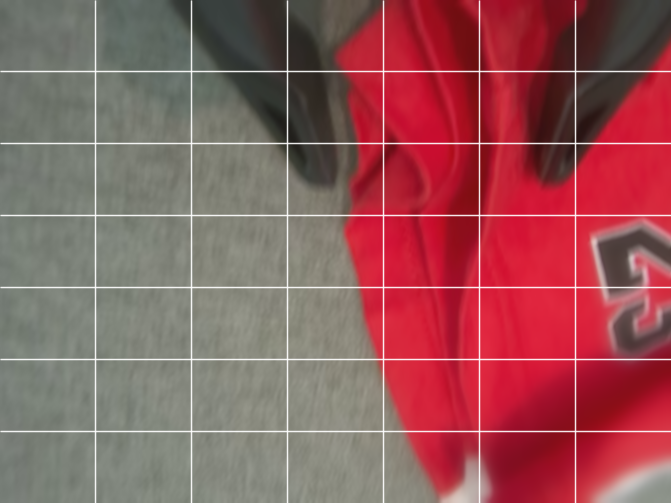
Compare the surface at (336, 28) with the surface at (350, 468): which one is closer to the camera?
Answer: It's the surface at (336, 28).
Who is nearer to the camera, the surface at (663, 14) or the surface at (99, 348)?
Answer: The surface at (663, 14) is closest.
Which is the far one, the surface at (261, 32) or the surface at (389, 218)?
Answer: The surface at (389, 218), by depth.
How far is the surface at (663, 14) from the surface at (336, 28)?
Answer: 5.4 centimeters
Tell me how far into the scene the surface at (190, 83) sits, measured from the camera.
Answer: It's 8.9 centimeters away.
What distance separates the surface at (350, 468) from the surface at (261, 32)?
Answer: Around 9.4 centimeters, point to point.
